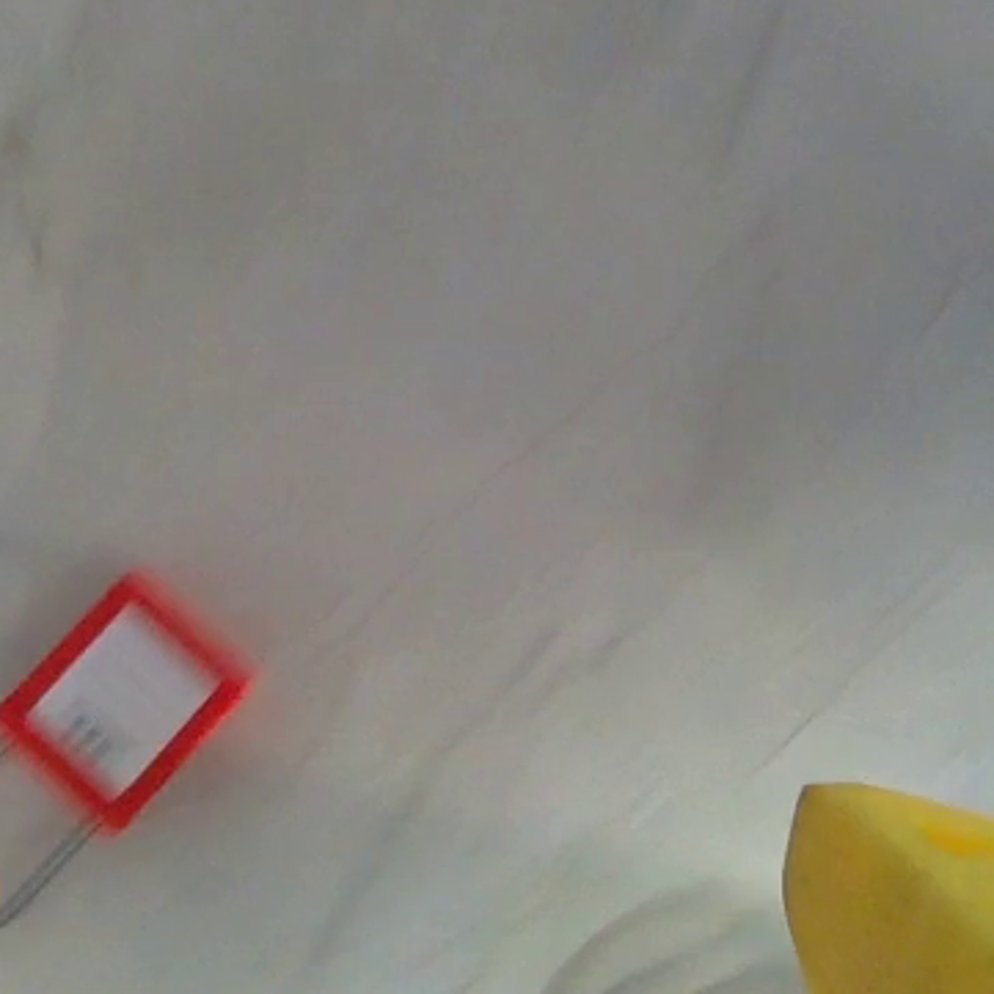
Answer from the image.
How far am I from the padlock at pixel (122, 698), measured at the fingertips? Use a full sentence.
Measured from the fingertips, the padlock at pixel (122, 698) is 0.156 m away.

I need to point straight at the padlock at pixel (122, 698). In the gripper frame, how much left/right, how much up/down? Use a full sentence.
The in-plane displacement from the gripper axis to the padlock at pixel (122, 698) amounts to 0.056 m left and 0.083 m down.

